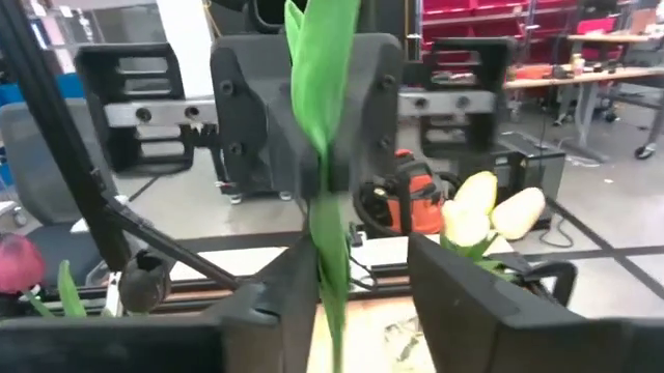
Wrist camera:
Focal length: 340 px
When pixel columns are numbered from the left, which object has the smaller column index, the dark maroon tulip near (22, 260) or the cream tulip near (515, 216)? the dark maroon tulip
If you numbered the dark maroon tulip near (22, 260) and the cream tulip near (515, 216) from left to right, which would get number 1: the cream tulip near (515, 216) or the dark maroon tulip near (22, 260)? the dark maroon tulip
